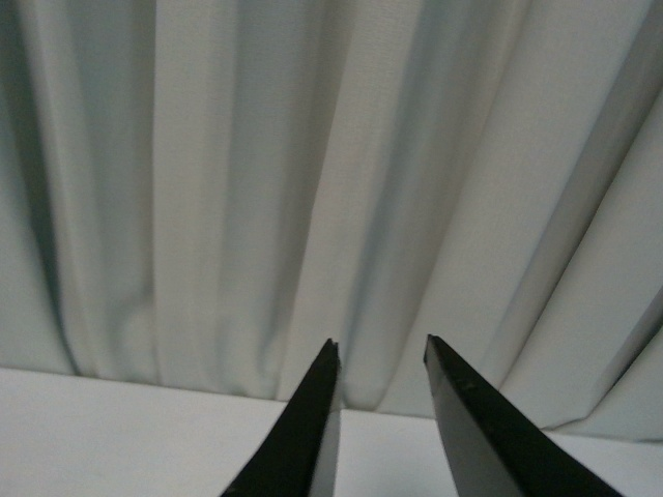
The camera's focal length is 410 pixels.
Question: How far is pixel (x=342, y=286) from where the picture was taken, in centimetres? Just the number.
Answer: 37.5

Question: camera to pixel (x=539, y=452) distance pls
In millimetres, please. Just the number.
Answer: 64

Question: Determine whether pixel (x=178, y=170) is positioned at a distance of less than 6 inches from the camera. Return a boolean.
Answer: false

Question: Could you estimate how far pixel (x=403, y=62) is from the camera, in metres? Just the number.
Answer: 0.278

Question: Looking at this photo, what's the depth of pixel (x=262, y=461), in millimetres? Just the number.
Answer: 63

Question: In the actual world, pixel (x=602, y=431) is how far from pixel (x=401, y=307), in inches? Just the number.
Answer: 13.4

